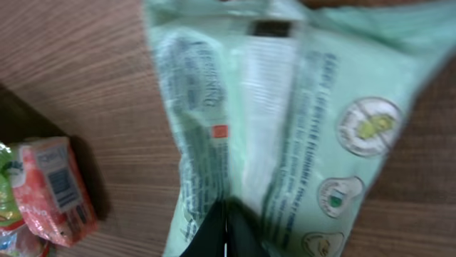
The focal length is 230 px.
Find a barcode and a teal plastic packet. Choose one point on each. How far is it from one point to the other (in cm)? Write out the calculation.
Barcode: at (60, 178), depth ≈ 15.0 cm
Teal plastic packet: at (293, 81), depth ≈ 7.0 cm
Gap in the image plane ≈ 13.7 cm
Depth gap = 15.0 - 7.0 = 8.0 cm
Distance = √(gap in the image plane² + depth gap²) = √(13.7² + 8.0²) = 15.9 cm
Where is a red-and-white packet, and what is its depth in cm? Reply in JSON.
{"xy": [54, 205], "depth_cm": 14.8}
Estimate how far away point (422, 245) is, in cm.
8.4
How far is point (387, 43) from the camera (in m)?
0.07
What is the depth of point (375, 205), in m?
0.09
